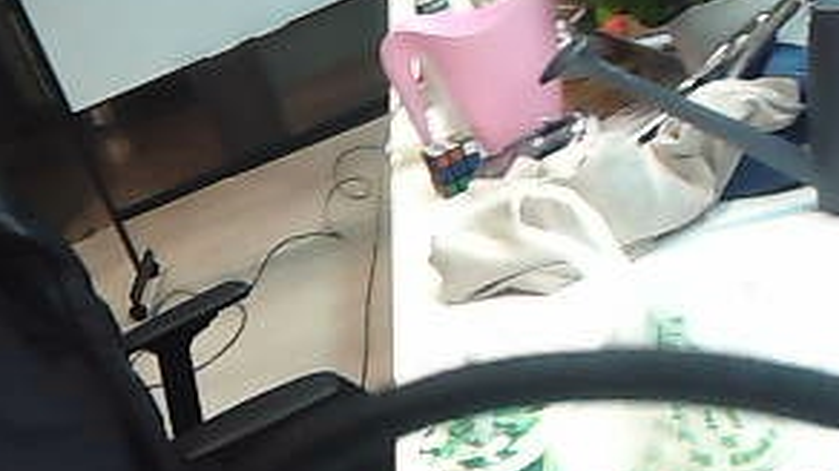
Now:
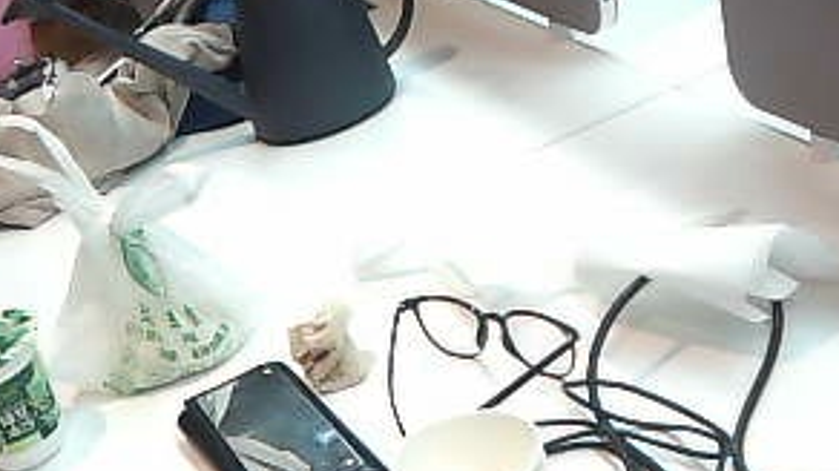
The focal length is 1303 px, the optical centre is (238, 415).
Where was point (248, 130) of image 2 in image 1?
[808, 198]
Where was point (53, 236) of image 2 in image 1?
[572, 307]
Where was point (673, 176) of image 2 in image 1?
out of view
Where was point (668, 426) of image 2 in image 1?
out of view
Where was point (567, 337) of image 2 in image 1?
out of view
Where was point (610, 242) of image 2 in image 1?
out of view
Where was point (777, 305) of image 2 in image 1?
out of view
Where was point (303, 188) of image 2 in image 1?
out of view
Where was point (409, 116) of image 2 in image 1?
out of view
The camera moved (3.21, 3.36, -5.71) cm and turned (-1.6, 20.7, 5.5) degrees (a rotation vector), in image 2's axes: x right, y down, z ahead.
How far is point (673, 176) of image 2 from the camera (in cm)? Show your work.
Same point in image 1: out of view, so can't triangulate
Depth by eye ≈ 98.1 cm
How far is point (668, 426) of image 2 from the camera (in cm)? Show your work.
Same point in image 1: out of view, so can't triangulate
Depth by eye ≈ 74.3 cm
